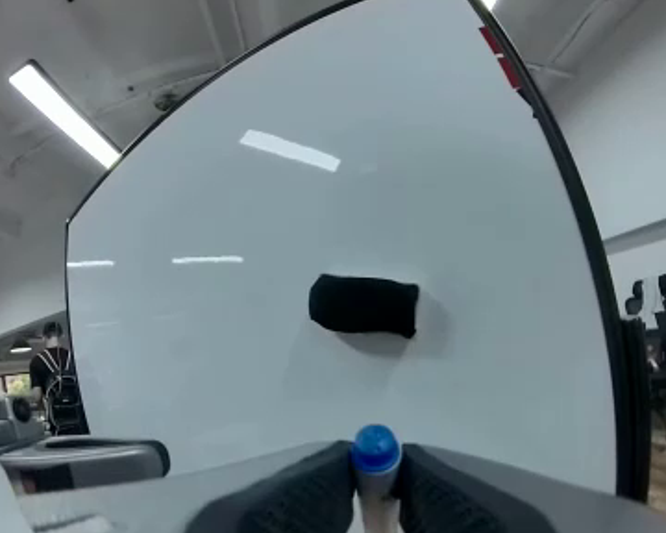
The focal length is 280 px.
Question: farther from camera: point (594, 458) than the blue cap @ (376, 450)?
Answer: yes

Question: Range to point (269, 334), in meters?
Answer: About 0.367 m from the camera.

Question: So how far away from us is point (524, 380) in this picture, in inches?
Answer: It's about 9.1 in away.

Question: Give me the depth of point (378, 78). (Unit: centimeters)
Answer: It's about 35.4 cm away.

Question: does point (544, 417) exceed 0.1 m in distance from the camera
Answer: yes

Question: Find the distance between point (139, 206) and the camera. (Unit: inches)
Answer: The camera is 21.5 in from point (139, 206).

